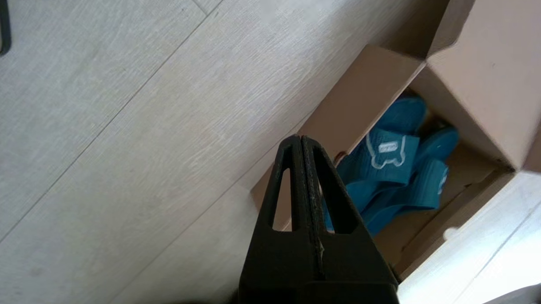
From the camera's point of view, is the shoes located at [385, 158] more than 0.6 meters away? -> no
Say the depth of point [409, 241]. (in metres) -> 0.566
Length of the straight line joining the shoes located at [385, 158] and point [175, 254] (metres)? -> 0.399
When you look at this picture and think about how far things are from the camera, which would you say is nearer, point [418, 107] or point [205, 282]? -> point [418, 107]
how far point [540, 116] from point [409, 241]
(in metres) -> 0.315
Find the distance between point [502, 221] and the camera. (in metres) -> 0.776
